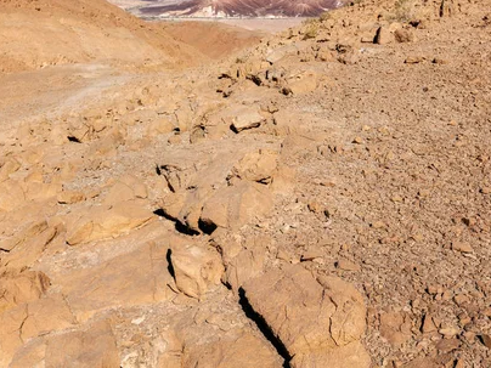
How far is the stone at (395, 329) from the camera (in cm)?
400.4
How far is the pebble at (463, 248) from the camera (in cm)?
463.7
